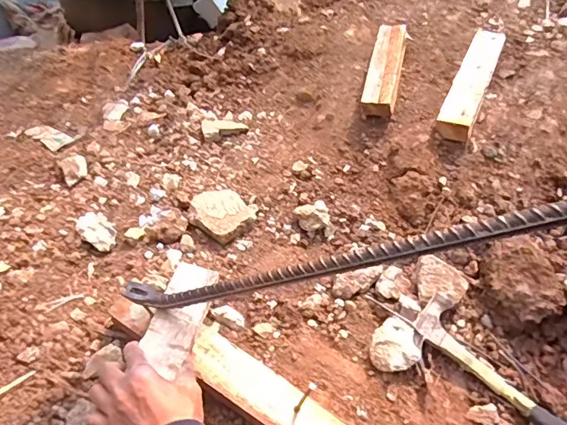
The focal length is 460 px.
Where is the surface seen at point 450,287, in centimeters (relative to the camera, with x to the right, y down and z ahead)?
(25.1, 11.3, 69.6)

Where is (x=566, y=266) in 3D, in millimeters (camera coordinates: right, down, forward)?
(449, 86, 737)

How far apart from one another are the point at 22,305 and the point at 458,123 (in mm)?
738

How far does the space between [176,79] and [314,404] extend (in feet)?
2.614

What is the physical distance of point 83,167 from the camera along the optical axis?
0.840 m

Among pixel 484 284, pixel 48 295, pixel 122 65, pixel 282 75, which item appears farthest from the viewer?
pixel 122 65

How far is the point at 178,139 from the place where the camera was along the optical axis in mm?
911

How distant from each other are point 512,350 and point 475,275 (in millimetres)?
120

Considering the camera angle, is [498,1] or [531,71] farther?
[498,1]

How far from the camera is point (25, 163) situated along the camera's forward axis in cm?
84.4

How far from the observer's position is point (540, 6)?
1.050m

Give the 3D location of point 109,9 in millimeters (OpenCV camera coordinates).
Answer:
(-570, -666, 1519)

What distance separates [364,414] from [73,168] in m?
0.624

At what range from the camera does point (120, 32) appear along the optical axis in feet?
4.940

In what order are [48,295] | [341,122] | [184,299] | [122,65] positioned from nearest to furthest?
[184,299]
[48,295]
[341,122]
[122,65]

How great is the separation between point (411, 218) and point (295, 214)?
19.6 cm

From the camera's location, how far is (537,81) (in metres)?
0.918

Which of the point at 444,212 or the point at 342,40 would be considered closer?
the point at 444,212

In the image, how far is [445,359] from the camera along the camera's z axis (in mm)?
666

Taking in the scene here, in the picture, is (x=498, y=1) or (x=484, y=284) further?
(x=498, y=1)

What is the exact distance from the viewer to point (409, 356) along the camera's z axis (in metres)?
0.627

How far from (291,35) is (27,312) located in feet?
2.495

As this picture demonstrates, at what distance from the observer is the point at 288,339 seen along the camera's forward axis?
653mm
